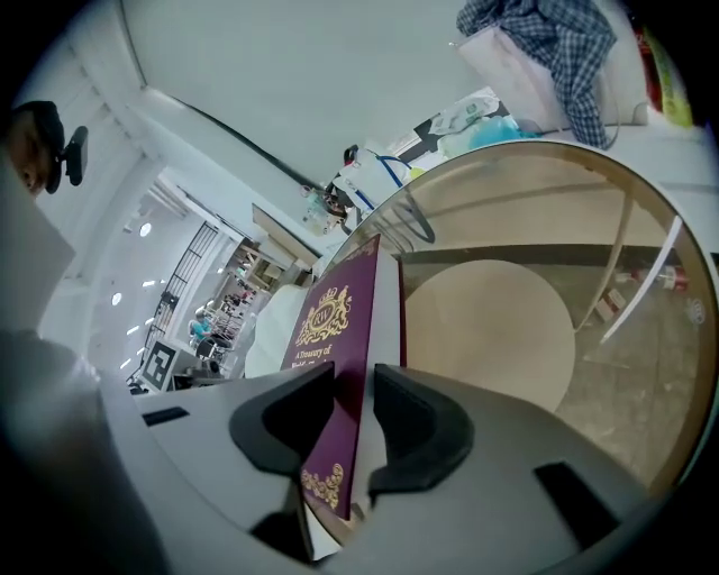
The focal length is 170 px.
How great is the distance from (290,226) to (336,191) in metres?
0.614

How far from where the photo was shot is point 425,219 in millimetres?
522

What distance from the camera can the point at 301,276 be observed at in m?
2.083

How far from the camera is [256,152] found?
95.4 centimetres

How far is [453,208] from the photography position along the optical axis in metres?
0.428

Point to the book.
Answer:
[338, 338]

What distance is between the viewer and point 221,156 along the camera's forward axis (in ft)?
2.749

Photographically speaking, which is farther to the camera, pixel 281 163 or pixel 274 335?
pixel 281 163

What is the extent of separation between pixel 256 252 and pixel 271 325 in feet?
5.664

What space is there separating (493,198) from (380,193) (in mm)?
366

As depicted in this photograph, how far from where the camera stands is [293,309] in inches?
26.11

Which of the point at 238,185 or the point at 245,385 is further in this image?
the point at 238,185

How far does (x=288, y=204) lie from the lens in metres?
1.108

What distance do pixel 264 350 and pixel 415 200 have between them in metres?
0.987

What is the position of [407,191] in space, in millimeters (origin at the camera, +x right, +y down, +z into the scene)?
(131, -236, 400)

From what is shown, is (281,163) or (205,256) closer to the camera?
(281,163)

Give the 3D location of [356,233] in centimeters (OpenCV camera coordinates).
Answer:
(-0.1, -13.9, 46.9)

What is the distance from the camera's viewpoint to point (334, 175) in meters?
0.920
